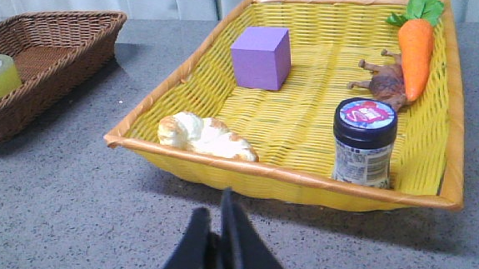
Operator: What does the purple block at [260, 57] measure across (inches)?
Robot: 3.2 in
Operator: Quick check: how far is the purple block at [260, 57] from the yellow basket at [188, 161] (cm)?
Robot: 21.5 cm
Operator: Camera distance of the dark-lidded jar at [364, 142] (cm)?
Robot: 31.9 cm
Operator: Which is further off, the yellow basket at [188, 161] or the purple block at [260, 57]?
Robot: the purple block
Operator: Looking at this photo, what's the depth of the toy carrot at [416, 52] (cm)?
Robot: 46.9 cm
